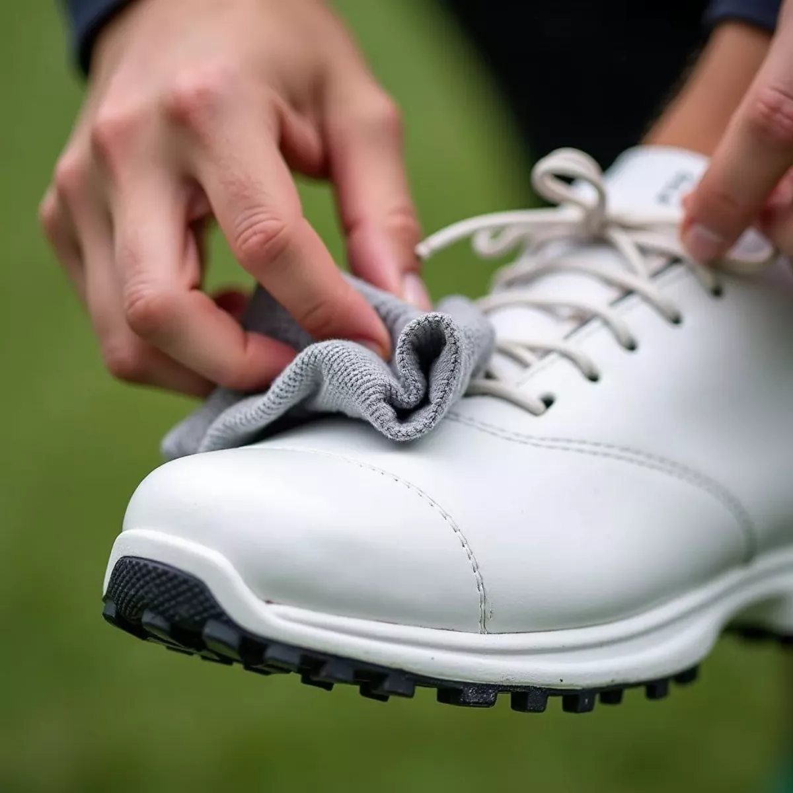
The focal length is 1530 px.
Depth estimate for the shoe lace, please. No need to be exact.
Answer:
~541 millimeters.
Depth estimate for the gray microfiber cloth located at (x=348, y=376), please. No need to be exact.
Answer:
~438 millimeters.
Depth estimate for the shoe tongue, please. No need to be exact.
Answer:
~550 millimeters.
